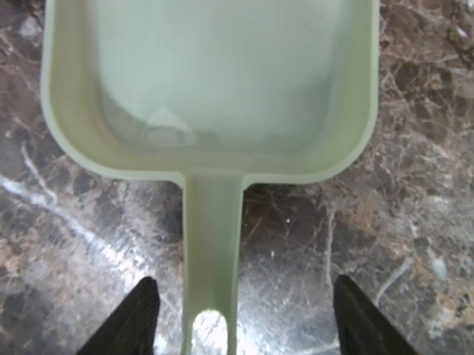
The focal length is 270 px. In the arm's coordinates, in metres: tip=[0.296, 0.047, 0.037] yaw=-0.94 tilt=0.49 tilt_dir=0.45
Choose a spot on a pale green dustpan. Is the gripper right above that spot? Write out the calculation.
Pale green dustpan: at (212, 42)
Where the gripper would land: (241, 292)
Error right in the picture ≈ -0.011 m
Error up in the picture ≈ 0.091 m
Picture right, in the arm's axes = (cos(yaw), sin(yaw)) = (cos(-0.94), sin(-0.94)) = (0.590, -0.808)
Picture up, in the arm's axes = (-sin(yaw), cos(yaw)) = (0.808, 0.590)
Move = error right × picture right + error up × picture up = -0.011 × (0.590, -0.808) + 0.091 × (0.808, 0.590) = (0.067, 0.063) m
New position = tip + move = (0.296, 0.047) + (0.067, 0.063) = (0.363, 0.110) m
Length of the move = √(0.067² + 0.063²) = 0.092 m
Lined up (within 0.02 m)? 0.092 ≥ 0.02, so no
